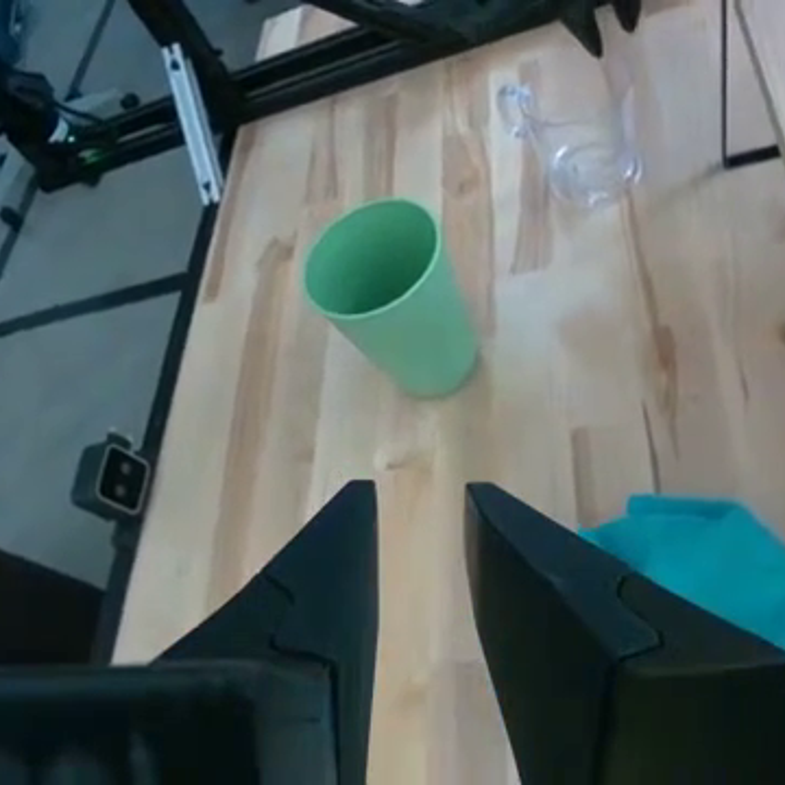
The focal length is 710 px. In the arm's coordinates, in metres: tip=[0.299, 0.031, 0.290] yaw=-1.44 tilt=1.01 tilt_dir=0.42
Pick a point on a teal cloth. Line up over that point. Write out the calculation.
Teal cloth: pixel (701, 546)
Going straight down, the gripper lands at: (647, 750)
Error right in the picture ≈ 0.044 m
Error up in the picture ≈ 0.077 m
Picture right, in the arm's axes = (cos(yaw), sin(yaw)) = (cos(-1.44), sin(-1.44)) = (0.130, -0.991)
Picture up, in the arm's axes = (-sin(yaw), cos(yaw)) = (0.991, 0.130)
Move = error right × picture right + error up × picture up = 0.044 × (0.130, -0.991) + 0.077 × (0.991, 0.130) = (0.082, -0.034) m
Goal = tip + move = (0.299, 0.031) + (0.082, -0.034) = (0.381, -0.003) m
Length of the move = √(0.082² + (-0.034)²) = 0.089 m
Lined up before moving (within 0.02 m)? 0.089 ≥ 0.02, so no
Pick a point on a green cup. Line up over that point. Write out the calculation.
Green cup: pixel (380, 275)
Going straight down, the gripper lands at: (647, 750)
Error right in the picture ≈ -0.102 m
Error up in the picture ≈ 0.275 m
Picture right, in the arm's axes = (cos(yaw), sin(yaw)) = (cos(-1.44), sin(-1.44)) = (0.130, -0.991)
Picture up, in the arm's axes = (-sin(yaw), cos(yaw)) = (0.991, 0.130)
Move = error right × picture right + error up × picture up = -0.102 × (0.130, -0.991) + 0.275 × (0.991, 0.130) = (0.259, 0.137) m
Goal = tip + move = (0.299, 0.031) + (0.259, 0.137) = (0.558, 0.168) m
Length of the move = √(0.259² + 0.137²) = 0.293 m
Lined up before moving (within 0.02 m)? 0.293 ≥ 0.02, so no
